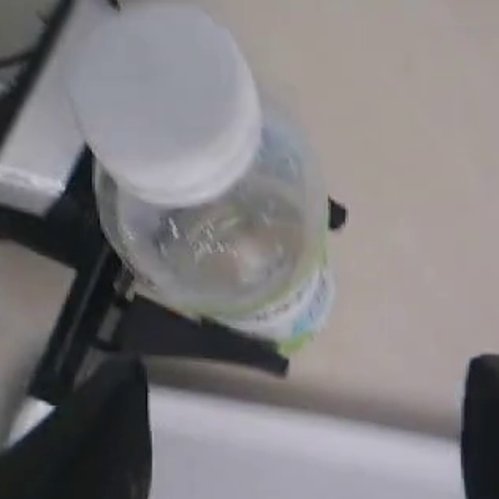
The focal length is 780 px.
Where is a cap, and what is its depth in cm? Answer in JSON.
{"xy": [163, 103], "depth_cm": 16.2}
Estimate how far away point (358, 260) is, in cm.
39.0
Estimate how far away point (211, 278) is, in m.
0.192
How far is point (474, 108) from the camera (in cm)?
41.5
